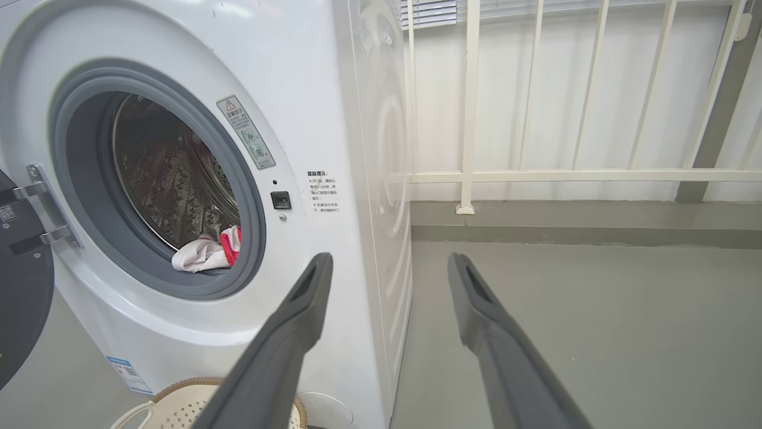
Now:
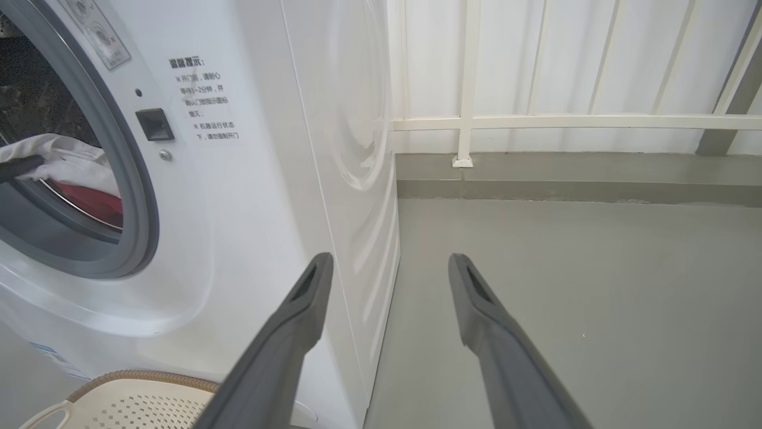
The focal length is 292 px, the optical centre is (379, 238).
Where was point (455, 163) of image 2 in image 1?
[458, 210]
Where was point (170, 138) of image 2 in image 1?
[289, 208]
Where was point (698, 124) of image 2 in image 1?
[671, 177]
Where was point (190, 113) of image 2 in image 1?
[313, 198]
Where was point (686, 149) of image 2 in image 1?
[666, 197]
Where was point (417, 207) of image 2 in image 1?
[427, 249]
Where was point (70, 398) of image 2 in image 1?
[154, 399]
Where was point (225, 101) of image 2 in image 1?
[335, 193]
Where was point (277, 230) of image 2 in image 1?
[350, 264]
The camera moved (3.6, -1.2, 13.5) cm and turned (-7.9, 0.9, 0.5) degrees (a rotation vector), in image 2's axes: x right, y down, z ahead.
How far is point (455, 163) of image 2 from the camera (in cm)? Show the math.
Same point in image 1: (458, 210)
Lens distortion: small
With the camera's turn undone = (458, 210) rotated by (7.9, -0.9, -0.5) degrees = (454, 168)
Parallax in y = 168 - 163 = 5 px, too small to triangulate
Depth ≈ 113.1 cm
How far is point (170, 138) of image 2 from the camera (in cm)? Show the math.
Same point in image 1: (289, 208)
Lens distortion: small
With the camera's turn undone = (289, 208) rotated by (7.9, -0.9, -0.5) degrees = (281, 167)
Parallax in x = 281 - 170 = 111 px
Pixels from centre = 281 - 379 = -98 px
Depth = (focal length * move right - pixels from centre * move ahead) / parallax = (292 * 3.6 - (-98) * 13.5) / 111 = (1051.2 - (-1323)) / 111 = 2374.2 / 111 = 21.4 cm
